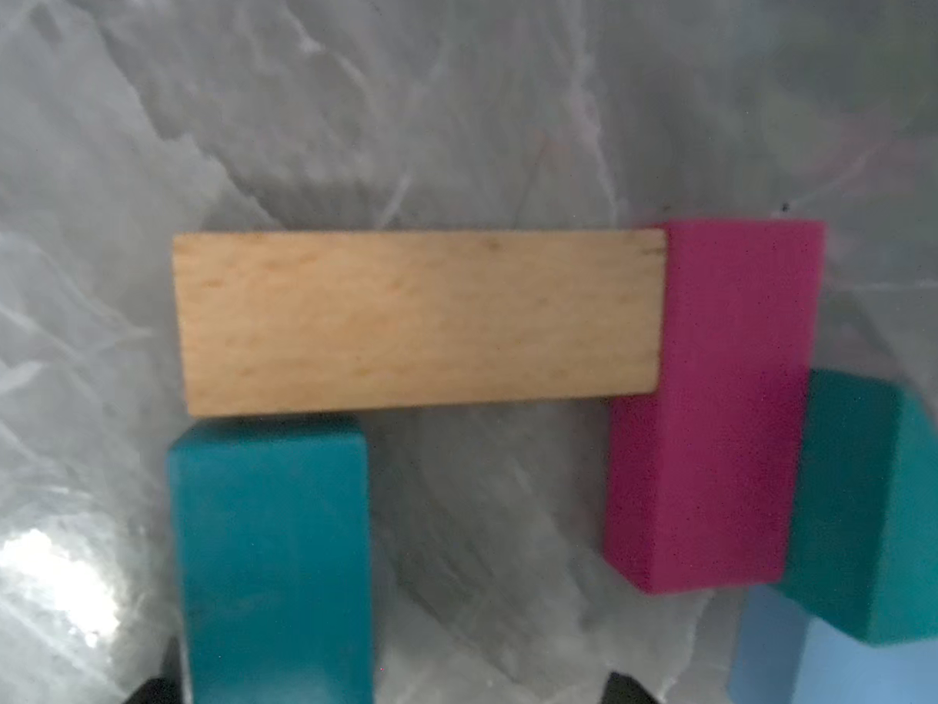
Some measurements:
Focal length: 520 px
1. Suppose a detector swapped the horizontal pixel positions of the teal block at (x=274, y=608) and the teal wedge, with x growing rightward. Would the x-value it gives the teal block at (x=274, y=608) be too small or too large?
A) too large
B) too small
A
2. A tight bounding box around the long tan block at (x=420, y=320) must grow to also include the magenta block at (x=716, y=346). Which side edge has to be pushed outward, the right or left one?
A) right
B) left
A
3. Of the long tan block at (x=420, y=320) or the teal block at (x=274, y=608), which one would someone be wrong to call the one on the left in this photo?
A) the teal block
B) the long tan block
B
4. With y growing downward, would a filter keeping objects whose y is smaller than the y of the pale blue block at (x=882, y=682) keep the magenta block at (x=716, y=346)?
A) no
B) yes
B
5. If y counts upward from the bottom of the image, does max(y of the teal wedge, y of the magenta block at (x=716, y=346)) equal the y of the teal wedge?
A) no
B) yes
A
